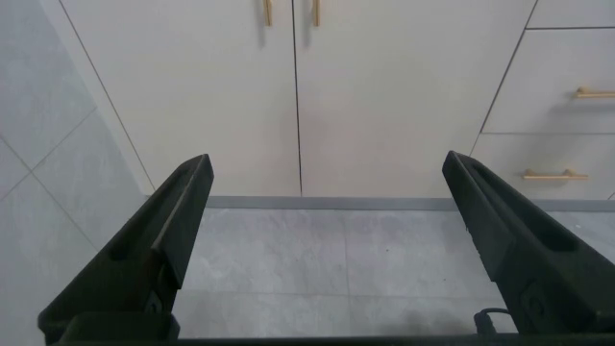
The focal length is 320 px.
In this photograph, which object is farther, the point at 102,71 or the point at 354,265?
the point at 354,265

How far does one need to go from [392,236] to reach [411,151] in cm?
29.2

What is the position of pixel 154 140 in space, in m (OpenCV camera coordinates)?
(-0.370, -0.084, 0.739)

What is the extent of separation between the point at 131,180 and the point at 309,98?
20.47 inches

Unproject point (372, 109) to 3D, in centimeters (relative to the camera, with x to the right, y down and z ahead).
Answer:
(14.0, -14.6, 68.0)

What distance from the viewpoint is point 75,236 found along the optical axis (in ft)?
1.996

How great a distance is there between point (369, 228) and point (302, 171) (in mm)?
297

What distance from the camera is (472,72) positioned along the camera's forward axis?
61.7 cm

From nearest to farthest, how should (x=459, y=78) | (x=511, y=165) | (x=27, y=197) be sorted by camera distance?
(x=27, y=197)
(x=459, y=78)
(x=511, y=165)

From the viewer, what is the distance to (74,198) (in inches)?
23.79

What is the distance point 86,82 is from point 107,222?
31.0 cm

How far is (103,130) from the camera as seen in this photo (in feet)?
2.272

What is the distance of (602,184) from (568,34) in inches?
19.67

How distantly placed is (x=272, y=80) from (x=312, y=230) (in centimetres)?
48.6

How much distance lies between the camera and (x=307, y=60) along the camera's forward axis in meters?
0.602

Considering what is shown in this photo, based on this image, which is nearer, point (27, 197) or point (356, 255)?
point (27, 197)

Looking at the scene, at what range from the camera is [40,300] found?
52.9 cm

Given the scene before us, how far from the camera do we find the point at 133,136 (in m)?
0.731

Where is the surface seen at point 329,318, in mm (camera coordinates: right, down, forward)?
(52, 358, 774)

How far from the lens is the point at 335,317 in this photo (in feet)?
2.544

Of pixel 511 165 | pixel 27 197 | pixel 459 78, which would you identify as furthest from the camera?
pixel 511 165

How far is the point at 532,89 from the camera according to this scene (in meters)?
0.642

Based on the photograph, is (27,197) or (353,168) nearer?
(27,197)
